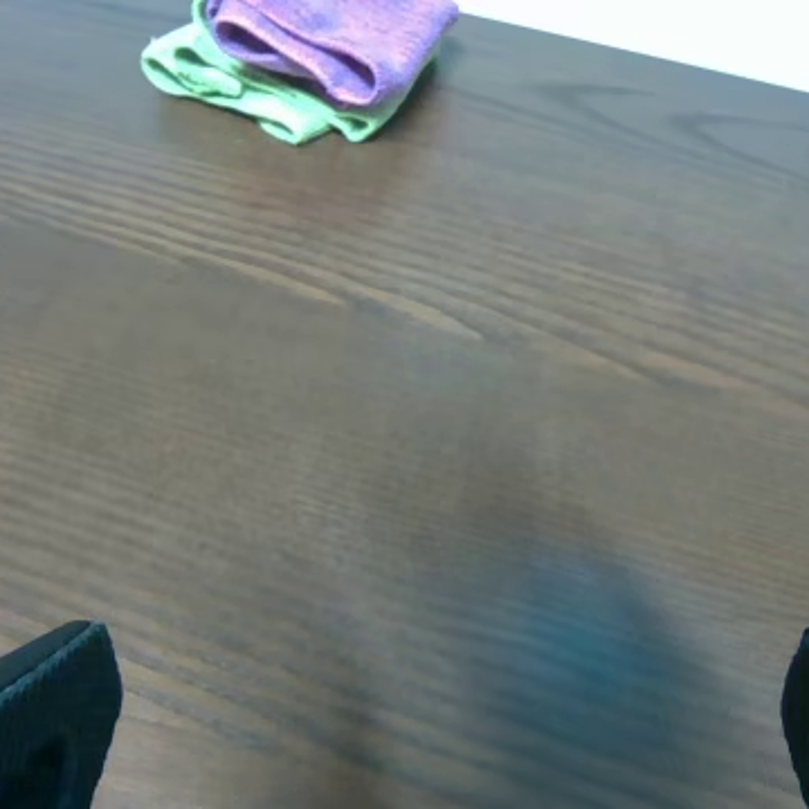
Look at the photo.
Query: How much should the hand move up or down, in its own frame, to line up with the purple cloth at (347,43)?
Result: Up: 75 mm
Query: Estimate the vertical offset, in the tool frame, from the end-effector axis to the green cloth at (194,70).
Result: Up: 62 mm
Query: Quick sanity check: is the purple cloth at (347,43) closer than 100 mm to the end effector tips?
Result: No
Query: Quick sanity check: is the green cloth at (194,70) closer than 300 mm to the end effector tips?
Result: No
